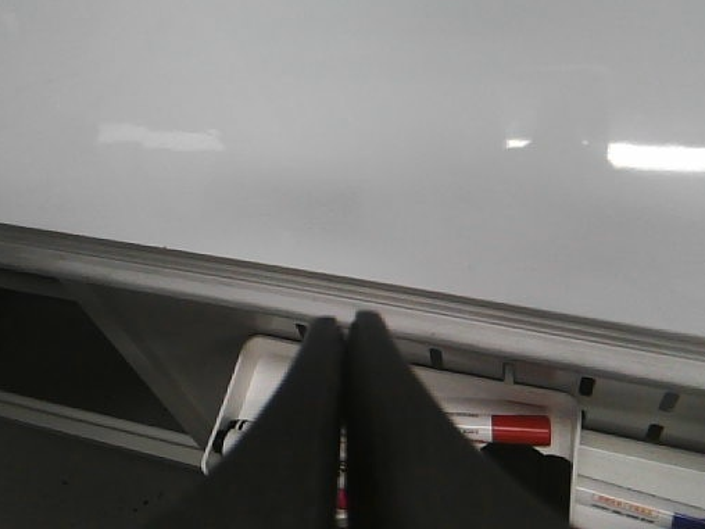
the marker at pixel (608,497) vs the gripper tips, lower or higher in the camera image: lower
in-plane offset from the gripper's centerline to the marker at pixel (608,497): right: 13.4 centimeters; down: 20.7 centimeters
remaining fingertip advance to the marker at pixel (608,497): 17.4 centimeters
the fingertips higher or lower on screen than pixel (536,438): higher
